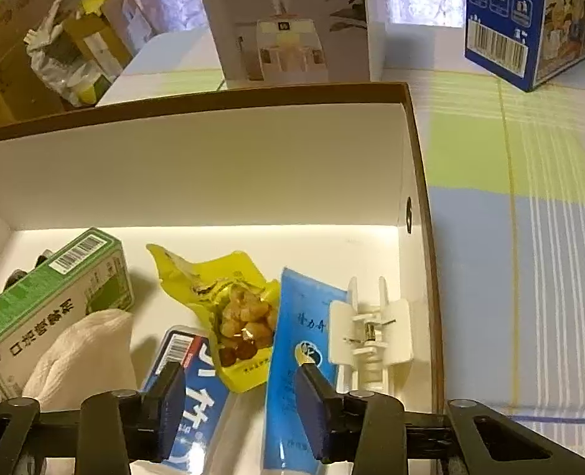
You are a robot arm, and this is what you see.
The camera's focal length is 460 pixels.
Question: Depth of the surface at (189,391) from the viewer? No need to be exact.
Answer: About 22 cm.

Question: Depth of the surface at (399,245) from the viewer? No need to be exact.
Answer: About 30 cm.

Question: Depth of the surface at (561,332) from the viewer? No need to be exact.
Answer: About 25 cm.

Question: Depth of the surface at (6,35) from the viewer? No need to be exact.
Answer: About 84 cm.

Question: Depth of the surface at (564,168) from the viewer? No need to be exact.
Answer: About 33 cm.

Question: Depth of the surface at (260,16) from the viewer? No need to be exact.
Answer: About 33 cm.

